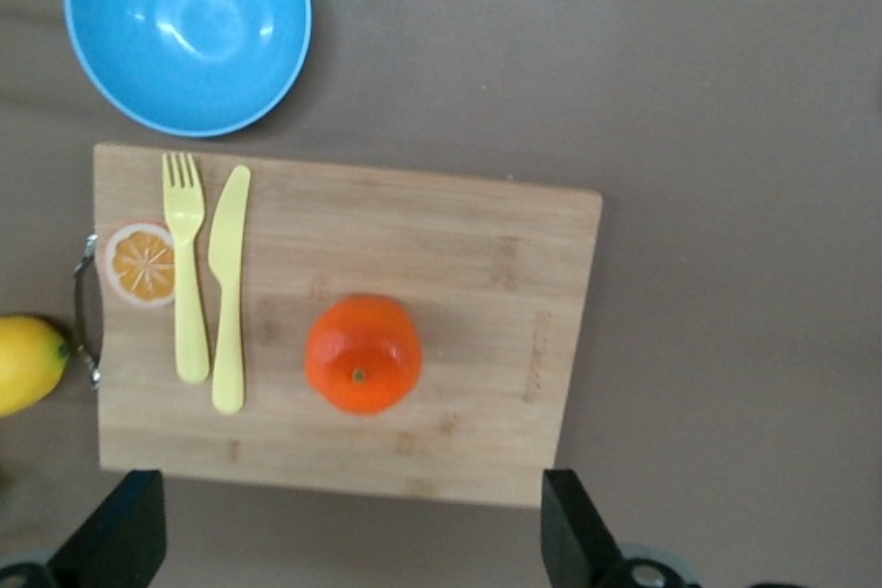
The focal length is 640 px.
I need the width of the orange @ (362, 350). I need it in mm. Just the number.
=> 70
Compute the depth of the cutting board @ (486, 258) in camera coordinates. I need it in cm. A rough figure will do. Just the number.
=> 43
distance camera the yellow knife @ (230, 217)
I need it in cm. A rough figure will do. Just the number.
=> 42
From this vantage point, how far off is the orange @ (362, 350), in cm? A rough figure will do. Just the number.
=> 38
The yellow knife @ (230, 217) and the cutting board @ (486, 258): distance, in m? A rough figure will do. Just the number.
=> 0.17
